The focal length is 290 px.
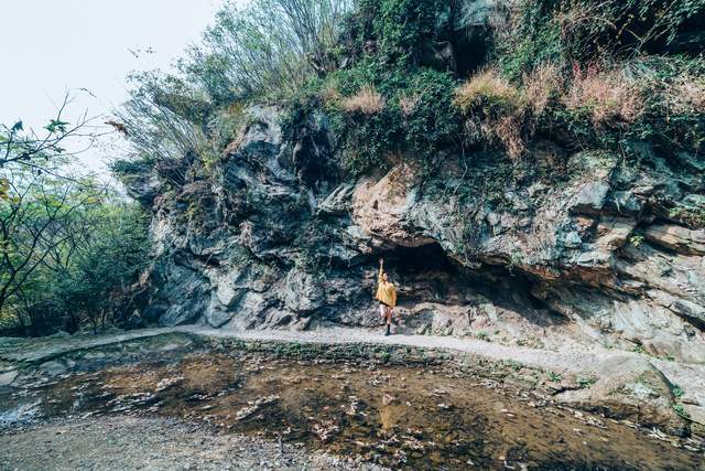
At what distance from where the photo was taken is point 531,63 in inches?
349

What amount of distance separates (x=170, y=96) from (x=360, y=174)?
1133 centimetres

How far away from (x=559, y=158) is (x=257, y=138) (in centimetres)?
1123

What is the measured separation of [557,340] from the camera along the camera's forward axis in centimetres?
818

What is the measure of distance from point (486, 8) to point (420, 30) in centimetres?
241

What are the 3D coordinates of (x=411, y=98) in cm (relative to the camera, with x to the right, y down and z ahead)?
(202, -469, 988)

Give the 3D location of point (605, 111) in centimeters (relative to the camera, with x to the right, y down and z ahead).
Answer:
(636, -310, 725)

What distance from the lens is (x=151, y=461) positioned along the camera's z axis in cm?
429

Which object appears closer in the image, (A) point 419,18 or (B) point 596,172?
(B) point 596,172

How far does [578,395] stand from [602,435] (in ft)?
3.56

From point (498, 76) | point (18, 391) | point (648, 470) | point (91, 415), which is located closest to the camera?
point (648, 470)

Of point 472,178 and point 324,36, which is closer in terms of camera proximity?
point 472,178

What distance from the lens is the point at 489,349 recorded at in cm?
808

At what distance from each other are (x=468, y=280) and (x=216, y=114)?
14693 millimetres

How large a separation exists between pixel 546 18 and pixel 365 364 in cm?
1172

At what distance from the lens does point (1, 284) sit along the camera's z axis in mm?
13031

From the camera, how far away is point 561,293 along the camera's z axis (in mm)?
8523

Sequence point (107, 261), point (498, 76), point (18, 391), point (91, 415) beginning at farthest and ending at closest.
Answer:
point (107, 261)
point (498, 76)
point (18, 391)
point (91, 415)

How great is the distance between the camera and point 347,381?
23.9 feet

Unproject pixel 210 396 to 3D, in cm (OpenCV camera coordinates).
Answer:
(-325, 370, 662)

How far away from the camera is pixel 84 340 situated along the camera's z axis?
11.0 m

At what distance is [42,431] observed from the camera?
17.6 feet

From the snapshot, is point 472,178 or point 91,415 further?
point 472,178
